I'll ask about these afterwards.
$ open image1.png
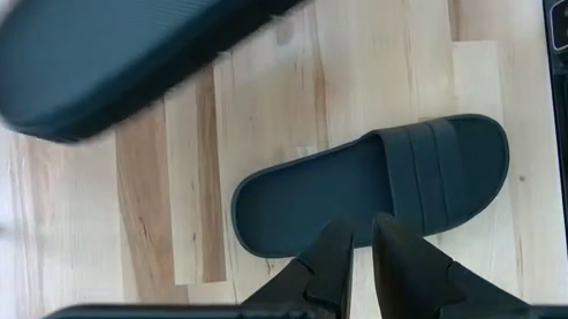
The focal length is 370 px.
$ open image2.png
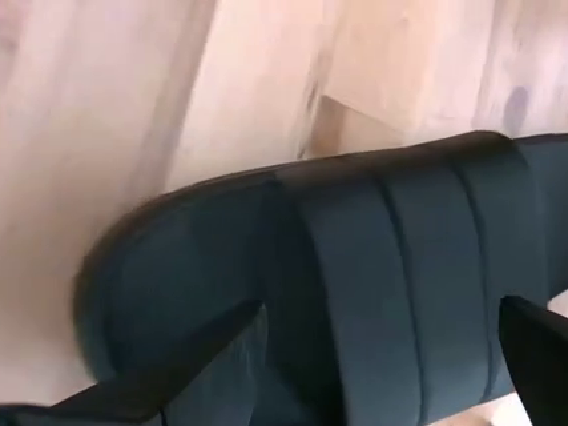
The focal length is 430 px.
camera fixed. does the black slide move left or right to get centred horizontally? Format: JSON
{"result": "left"}
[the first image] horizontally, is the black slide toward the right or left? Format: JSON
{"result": "right"}
